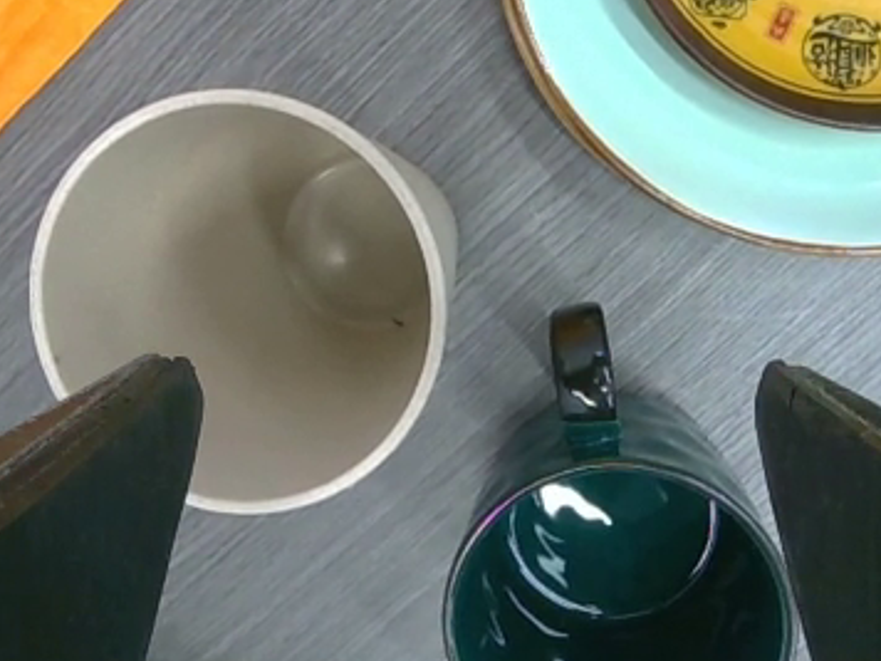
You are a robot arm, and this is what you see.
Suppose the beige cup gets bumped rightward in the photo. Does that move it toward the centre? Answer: Yes
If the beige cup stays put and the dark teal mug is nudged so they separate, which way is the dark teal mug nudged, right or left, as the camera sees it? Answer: Right
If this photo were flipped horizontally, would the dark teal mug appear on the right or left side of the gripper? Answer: Left
